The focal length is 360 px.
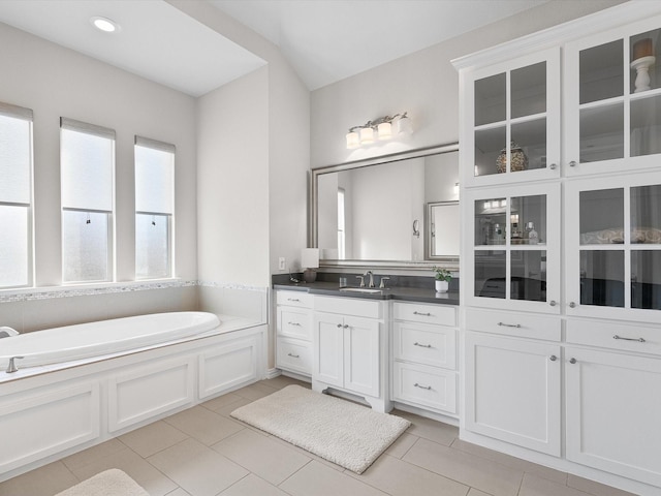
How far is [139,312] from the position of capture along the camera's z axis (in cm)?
349

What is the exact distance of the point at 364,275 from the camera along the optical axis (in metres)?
3.31

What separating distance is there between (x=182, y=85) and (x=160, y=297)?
2212 millimetres

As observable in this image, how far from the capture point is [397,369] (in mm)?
2625

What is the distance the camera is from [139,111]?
355cm

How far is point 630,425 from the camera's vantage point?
1776 mm

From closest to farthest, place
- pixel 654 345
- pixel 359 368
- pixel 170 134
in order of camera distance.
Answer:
pixel 654 345 → pixel 359 368 → pixel 170 134

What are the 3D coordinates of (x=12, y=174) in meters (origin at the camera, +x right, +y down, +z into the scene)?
(-2.46, -0.57, 2.77)

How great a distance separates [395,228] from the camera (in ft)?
10.5

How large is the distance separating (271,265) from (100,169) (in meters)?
1.78

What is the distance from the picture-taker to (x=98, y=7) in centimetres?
256

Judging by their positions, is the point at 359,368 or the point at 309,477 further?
the point at 359,368

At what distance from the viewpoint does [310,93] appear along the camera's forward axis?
3830mm

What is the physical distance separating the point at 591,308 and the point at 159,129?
13.0ft

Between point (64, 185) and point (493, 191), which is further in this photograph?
point (64, 185)

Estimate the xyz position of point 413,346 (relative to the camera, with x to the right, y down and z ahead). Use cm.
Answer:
(59, 70, 256)

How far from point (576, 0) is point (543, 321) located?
7.17 ft

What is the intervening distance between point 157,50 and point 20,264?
6.84 ft

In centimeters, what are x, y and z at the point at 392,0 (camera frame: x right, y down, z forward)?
(49, -195, 282)

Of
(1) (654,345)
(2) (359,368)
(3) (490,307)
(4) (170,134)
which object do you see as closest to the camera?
(1) (654,345)

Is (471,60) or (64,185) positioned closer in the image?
(471,60)

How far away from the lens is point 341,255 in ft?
11.8

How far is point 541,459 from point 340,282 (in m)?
1.88
